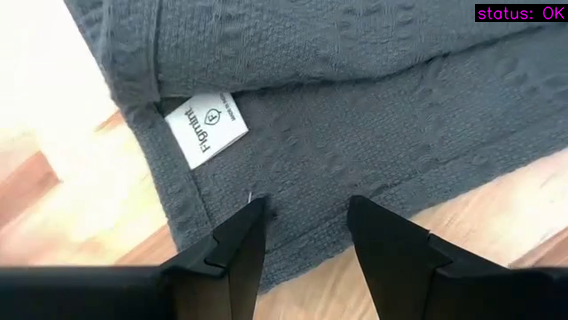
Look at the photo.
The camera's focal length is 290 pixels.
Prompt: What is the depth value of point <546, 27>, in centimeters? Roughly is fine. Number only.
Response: 11

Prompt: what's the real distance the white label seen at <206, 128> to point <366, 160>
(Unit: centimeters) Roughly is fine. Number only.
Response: 7

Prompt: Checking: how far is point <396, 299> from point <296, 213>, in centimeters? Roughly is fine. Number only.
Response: 5

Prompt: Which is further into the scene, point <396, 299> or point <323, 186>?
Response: point <323, 186>

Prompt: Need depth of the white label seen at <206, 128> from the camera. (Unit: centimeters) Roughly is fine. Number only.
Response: 12

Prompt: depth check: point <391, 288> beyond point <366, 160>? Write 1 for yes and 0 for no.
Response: 0

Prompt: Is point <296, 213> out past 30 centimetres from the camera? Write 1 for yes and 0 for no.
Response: 0

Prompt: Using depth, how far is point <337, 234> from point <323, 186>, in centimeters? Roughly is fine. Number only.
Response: 2

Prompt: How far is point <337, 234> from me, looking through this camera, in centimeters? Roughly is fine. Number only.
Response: 11

